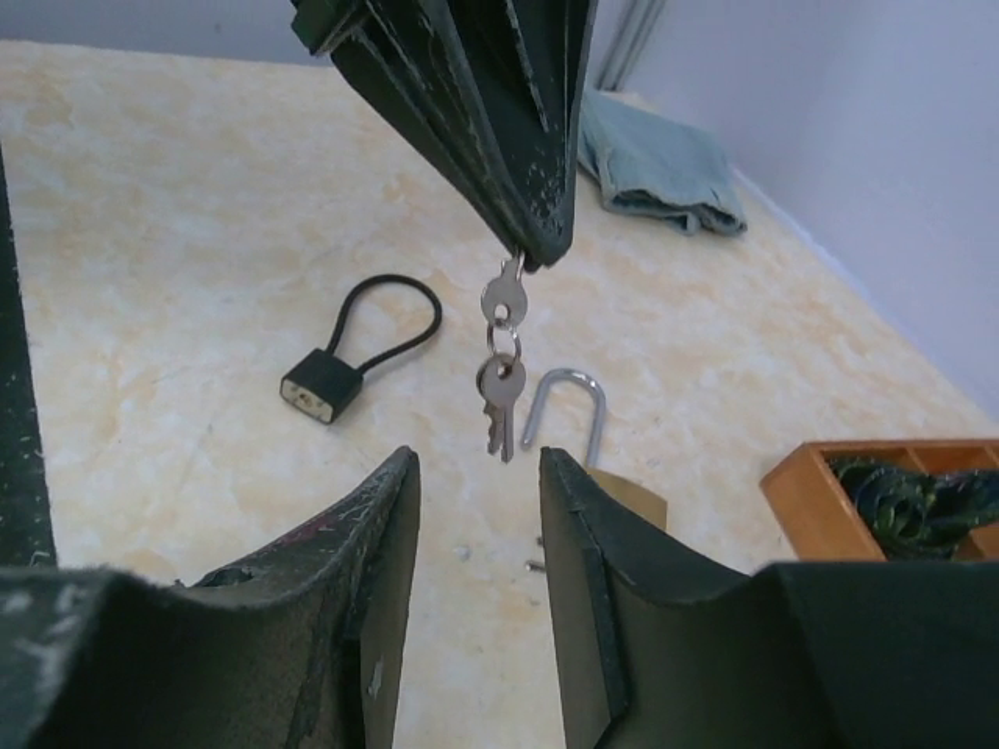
**Question:** Fingertips to the small silver key at (504,297), what's the distance?
[A] 4.9 cm [B] 2.4 cm
**Answer:** A

